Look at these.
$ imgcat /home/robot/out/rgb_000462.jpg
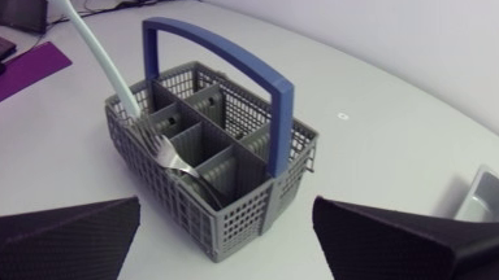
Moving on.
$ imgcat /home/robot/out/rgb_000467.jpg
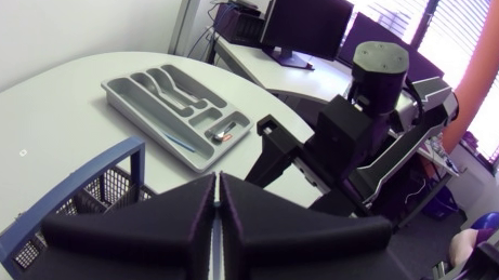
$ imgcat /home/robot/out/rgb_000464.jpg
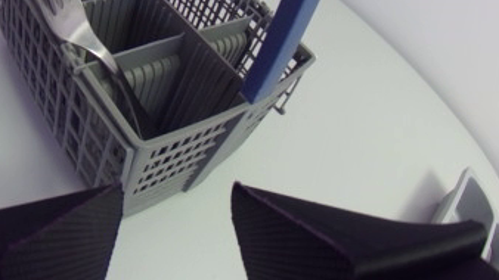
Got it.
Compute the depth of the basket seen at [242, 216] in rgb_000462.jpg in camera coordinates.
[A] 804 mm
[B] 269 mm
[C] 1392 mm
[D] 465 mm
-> B
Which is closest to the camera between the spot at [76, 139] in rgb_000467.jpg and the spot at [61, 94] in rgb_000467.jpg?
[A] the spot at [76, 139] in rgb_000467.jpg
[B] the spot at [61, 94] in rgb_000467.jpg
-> A
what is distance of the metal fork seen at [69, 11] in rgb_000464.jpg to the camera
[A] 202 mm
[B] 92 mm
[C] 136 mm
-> C
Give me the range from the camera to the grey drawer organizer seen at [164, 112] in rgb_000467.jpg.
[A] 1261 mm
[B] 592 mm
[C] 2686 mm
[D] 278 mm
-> B
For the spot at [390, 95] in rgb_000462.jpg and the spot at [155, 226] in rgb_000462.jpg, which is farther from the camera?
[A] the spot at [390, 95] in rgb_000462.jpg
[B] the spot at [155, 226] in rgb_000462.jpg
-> A
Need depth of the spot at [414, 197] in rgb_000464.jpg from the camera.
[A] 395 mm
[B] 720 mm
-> A
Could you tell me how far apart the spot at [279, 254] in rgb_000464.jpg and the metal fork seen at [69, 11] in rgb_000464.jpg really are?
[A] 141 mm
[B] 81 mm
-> A
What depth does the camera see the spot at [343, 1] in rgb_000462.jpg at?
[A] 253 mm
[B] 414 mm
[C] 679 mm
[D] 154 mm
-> C
